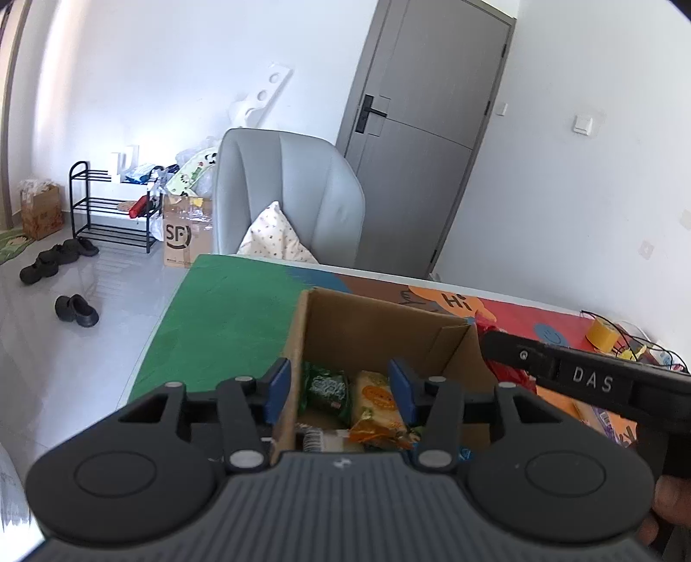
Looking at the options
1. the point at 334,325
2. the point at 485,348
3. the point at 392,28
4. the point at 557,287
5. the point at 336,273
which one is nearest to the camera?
the point at 485,348

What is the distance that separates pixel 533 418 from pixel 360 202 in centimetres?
88.9

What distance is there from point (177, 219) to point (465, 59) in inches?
75.49

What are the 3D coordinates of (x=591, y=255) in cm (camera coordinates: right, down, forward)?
(95.4, -12.8, 95.1)

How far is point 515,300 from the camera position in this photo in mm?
626

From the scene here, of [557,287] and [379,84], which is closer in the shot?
[557,287]

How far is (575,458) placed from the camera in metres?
0.049

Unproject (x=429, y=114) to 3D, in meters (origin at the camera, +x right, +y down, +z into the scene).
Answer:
(0.531, -1.041, 1.678)

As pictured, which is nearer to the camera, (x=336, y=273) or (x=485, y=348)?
(x=485, y=348)

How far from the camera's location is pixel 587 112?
92.9 centimetres

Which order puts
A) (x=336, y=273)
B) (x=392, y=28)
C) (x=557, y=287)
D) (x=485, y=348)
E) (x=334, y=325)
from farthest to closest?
(x=392, y=28)
(x=557, y=287)
(x=336, y=273)
(x=334, y=325)
(x=485, y=348)

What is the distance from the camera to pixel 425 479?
0.173ft

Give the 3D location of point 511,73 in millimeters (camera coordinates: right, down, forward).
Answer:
(1042, -1317, 1437)

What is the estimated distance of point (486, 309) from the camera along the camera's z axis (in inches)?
21.55

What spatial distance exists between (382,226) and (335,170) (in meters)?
1.184

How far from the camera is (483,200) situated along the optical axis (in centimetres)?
173.3

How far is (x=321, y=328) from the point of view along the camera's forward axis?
27.2cm

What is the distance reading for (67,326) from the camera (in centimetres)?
105.0

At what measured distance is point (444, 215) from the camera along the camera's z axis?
204.5 cm

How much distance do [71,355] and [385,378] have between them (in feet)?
4.371

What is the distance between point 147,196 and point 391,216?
4.898 ft

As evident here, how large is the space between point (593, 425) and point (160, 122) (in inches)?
85.30

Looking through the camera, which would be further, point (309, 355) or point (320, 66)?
point (320, 66)
